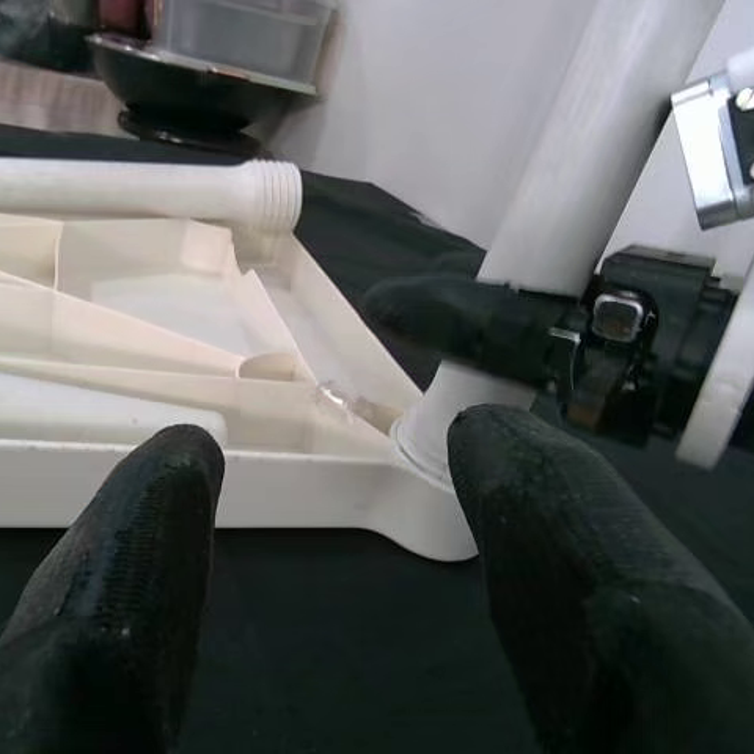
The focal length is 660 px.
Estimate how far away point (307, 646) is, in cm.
21.5
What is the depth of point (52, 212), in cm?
41.8
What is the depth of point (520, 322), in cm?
21.8
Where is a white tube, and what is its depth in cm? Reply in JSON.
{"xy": [638, 51], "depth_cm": 20.8}
